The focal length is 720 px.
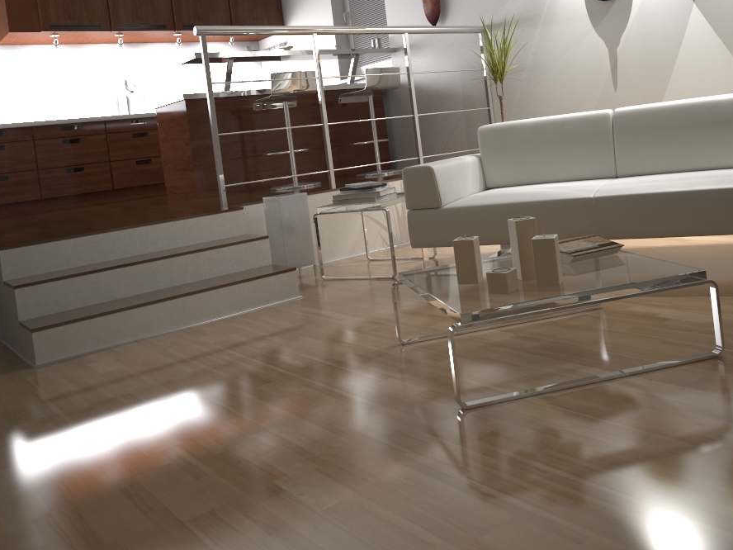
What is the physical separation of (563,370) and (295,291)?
5.78 feet

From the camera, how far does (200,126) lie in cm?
537

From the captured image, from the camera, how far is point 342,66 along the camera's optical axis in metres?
6.93

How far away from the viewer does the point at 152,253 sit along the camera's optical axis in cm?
363

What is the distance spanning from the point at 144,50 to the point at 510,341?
618 cm

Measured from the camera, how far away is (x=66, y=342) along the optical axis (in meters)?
3.03

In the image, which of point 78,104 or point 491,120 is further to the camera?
point 78,104

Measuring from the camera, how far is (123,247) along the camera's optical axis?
3.62 metres

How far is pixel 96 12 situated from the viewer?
644 cm

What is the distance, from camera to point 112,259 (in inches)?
142

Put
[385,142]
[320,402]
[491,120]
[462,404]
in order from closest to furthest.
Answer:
[462,404], [320,402], [491,120], [385,142]

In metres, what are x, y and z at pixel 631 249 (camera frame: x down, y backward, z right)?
(-0.13, -3.75, 1.37)

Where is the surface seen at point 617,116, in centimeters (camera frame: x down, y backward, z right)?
(-79, -352, 126)

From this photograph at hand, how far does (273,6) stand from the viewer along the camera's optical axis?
747cm

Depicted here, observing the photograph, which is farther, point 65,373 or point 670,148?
point 670,148

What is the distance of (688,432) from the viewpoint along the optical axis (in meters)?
1.65

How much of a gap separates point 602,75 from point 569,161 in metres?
1.28

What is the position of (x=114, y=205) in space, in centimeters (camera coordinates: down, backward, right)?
(-60, -619, -214)

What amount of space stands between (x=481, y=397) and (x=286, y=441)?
0.53 m

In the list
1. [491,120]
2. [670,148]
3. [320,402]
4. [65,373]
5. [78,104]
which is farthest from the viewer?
[78,104]

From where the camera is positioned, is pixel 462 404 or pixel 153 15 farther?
pixel 153 15

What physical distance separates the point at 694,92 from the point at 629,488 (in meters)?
3.33

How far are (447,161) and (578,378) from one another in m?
1.73
